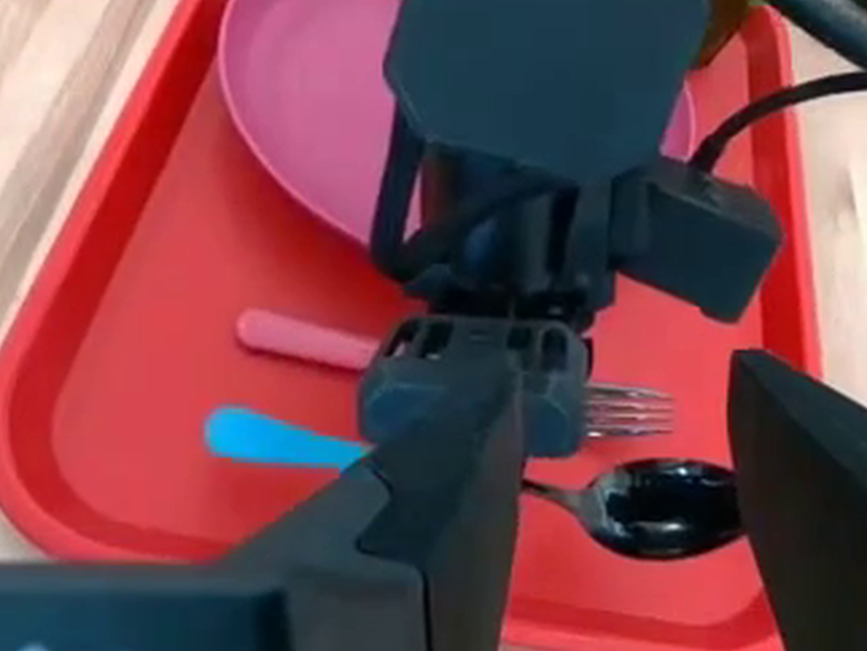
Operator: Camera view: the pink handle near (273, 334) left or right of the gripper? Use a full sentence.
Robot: To bring the tool in line with the pink handle near (273, 334), nudge it left.
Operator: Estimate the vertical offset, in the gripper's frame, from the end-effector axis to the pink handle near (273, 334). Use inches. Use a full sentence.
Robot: The TCP, moving up or down in the gripper's frame to center on the pink handle near (273, 334), needs to go 4.6 inches down.
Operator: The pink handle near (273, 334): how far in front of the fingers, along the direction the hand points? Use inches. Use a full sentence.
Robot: The gripper's remaining advance to be level with the pink handle near (273, 334) is 9.4 inches.
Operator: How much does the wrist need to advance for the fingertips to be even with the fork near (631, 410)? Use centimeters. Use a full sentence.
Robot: For the fingertips to be even with the fork near (631, 410), the arm must advance 25.0 centimeters.
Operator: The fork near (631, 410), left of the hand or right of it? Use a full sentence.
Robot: From the hand's current position, the fork near (631, 410) is to the right.
